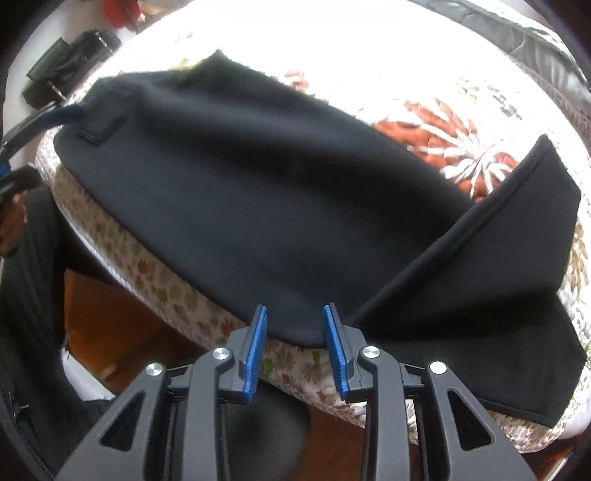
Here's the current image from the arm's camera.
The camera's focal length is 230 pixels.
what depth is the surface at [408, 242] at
15.3 centimeters
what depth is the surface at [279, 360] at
15.4 centimeters
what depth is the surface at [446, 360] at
12.3 centimeters
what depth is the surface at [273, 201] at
16.8 centimeters
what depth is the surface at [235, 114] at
17.9 centimeters
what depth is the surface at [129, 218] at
17.4 centimeters
